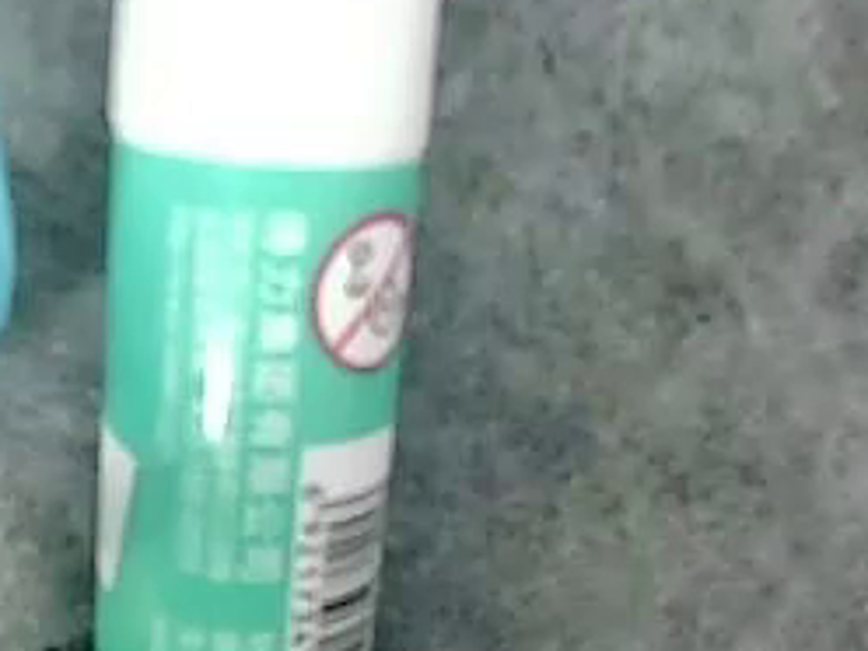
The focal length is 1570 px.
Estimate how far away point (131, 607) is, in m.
0.110
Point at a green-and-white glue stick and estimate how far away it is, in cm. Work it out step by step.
Location: (239, 488)
Edges: (105, 376), (398, 394)
Span in the image = √((398 − 105)² + (394 − 376)²) = 294 px
Physical span ≈ 2.0 cm
Depth = focal length × physical span / span in the image = 1570 × 2.0 / 294 = 10.7 cm
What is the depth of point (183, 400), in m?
0.106
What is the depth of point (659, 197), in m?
0.116
